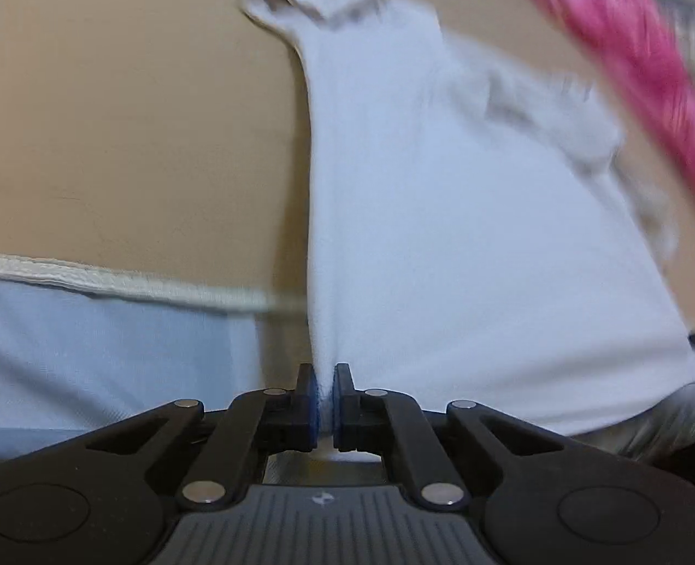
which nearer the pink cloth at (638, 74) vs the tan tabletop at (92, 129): The tan tabletop
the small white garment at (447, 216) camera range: 294 millimetres
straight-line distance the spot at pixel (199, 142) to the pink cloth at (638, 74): 1313 millimetres
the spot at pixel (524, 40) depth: 673 millimetres
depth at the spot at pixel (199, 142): 248 millimetres
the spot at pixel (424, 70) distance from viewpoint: 395 millimetres
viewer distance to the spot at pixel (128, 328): 182 millimetres
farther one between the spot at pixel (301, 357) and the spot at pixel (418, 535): The spot at pixel (301, 357)
